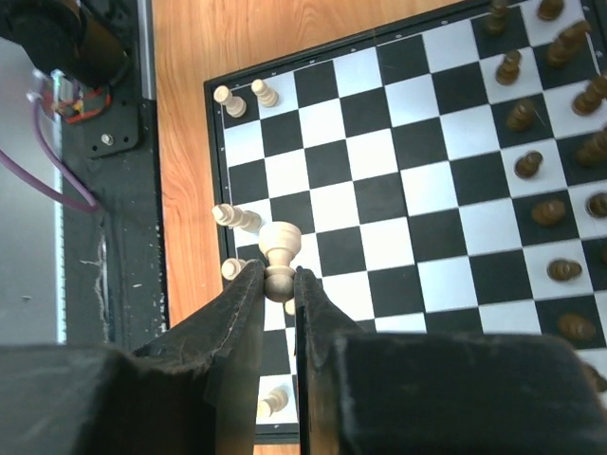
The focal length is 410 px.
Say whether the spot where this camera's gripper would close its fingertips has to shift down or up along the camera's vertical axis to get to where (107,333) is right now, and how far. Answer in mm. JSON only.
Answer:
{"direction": "down", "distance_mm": 86}

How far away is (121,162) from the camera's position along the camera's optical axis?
41.6cm

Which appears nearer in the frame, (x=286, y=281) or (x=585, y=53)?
(x=286, y=281)

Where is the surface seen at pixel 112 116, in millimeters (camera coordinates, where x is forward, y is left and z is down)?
(417, 199, -116)

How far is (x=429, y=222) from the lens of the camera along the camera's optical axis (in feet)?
0.987

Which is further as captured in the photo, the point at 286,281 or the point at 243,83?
the point at 243,83

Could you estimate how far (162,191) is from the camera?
399 millimetres

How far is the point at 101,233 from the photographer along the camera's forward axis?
1.345ft

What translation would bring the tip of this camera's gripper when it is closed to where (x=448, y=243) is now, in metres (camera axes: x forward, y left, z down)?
(0.146, -0.113, -0.006)

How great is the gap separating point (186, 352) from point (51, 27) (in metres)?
0.355

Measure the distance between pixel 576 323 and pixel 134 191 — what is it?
1.267 ft

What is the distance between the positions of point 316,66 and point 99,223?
266 mm

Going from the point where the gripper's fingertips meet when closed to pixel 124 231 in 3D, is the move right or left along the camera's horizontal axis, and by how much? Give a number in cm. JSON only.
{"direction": "left", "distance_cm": 17.1}

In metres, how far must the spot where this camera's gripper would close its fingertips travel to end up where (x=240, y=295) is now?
0.040

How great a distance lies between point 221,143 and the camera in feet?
1.188

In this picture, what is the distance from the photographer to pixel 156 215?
15.64 inches

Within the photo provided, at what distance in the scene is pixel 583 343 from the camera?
26.4 centimetres

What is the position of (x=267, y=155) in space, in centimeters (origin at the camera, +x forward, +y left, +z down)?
(34.6, 3.0, -6.1)

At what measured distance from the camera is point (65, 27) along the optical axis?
0.328 meters

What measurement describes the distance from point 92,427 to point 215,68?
0.411 m

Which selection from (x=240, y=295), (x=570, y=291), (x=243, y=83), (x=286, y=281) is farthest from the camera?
(x=243, y=83)

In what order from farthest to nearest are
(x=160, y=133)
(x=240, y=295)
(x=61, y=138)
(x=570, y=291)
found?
(x=61, y=138), (x=160, y=133), (x=570, y=291), (x=240, y=295)

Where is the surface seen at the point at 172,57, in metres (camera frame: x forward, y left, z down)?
(0.416, 0.136, -0.176)

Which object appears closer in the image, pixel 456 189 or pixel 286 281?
pixel 286 281

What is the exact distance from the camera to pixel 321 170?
330 mm

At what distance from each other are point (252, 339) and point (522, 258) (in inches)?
9.43

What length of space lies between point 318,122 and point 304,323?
269 mm
